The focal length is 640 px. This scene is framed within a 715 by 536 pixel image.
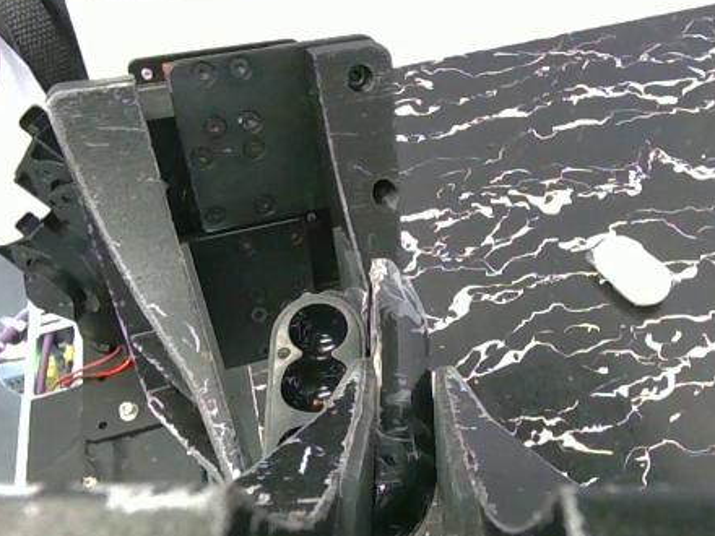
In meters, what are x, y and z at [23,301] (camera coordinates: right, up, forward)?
(-0.280, -0.029, 0.559)

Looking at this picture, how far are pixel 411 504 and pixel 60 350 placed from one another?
1.554 ft

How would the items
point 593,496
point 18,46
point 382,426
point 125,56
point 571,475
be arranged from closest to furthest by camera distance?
point 593,496
point 382,426
point 125,56
point 18,46
point 571,475

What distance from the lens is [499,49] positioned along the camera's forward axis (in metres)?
0.713

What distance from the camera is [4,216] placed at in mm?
388

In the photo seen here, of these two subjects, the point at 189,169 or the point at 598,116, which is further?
the point at 598,116

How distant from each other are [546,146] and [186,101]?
495 mm

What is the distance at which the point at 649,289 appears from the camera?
1.581 ft

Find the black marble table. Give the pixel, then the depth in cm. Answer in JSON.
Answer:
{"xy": [652, 109], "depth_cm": 63.0}

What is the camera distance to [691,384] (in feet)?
1.467

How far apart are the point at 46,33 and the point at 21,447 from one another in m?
0.348

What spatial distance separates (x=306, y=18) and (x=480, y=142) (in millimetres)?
230

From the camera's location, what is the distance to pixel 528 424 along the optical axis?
44.3 cm

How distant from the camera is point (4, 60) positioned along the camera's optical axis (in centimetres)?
29.9

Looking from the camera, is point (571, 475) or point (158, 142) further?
point (571, 475)

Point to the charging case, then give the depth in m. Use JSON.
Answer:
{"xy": [637, 268], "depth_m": 0.490}

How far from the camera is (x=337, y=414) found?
0.108m

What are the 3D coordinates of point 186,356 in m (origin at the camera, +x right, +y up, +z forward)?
(-0.042, -0.022, 0.161)

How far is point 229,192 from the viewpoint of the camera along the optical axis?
19.2 cm
